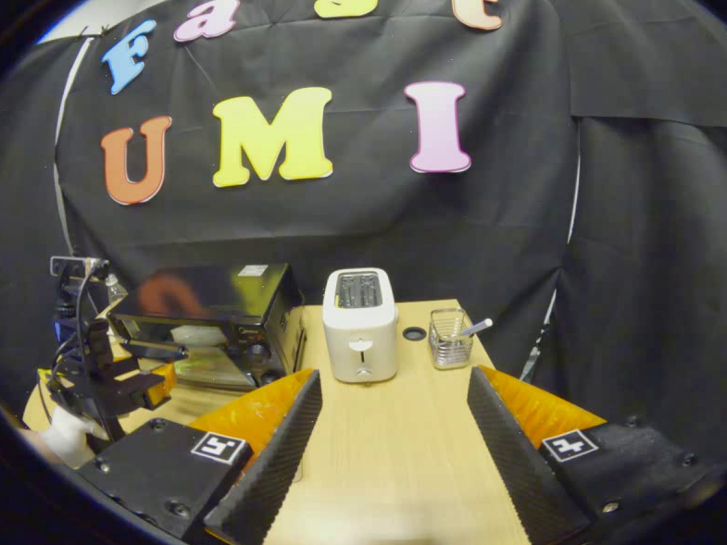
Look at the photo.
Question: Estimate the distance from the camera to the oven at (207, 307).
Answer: It's about 416 mm away.

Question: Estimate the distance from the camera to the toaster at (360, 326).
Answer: It's about 441 mm away.

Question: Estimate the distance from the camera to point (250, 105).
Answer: It's about 663 mm away.

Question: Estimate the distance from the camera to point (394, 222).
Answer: It's about 783 mm away.

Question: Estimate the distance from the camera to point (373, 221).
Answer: It's about 780 mm away.

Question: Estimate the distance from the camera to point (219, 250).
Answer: It's about 795 mm away.

